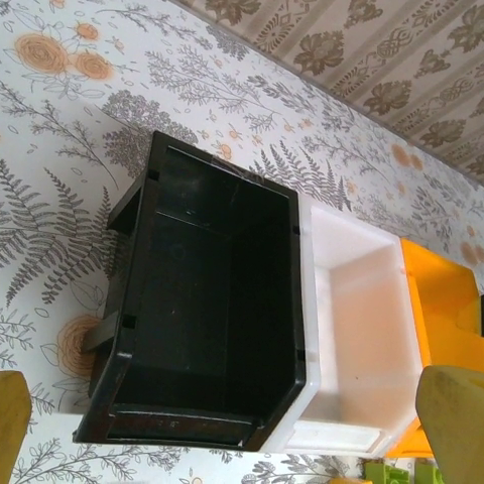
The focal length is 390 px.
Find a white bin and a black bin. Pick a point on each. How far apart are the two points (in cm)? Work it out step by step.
White bin: at (352, 408), depth ≈ 33.6 cm
Black bin: at (200, 367), depth ≈ 28.8 cm
Difference across the image ≈ 13.9 cm
Depth difference = 33.6 - 28.8 = 4.8 cm
Total distance = √(difference across the image² + depth difference²) = √(13.9² + 4.8²) = 14.7 cm
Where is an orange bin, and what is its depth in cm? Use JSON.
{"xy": [445, 296], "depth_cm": 41.6}
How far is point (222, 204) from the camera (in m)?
0.303
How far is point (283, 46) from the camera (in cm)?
52.3
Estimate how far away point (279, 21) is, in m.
0.492
